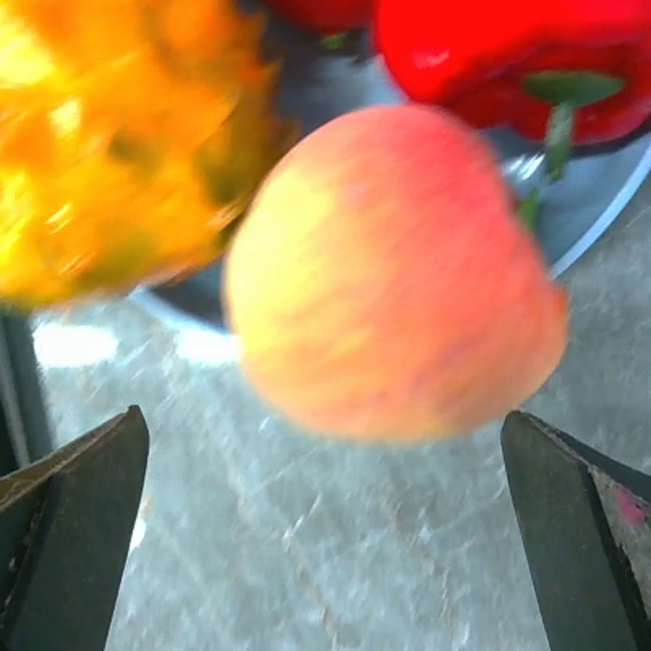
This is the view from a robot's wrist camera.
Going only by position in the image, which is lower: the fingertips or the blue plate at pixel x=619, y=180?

the fingertips

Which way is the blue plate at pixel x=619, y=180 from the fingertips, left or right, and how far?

right by 7.4 cm

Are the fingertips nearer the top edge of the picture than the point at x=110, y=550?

yes

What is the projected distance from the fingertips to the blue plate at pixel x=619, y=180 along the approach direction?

about 5.1 cm

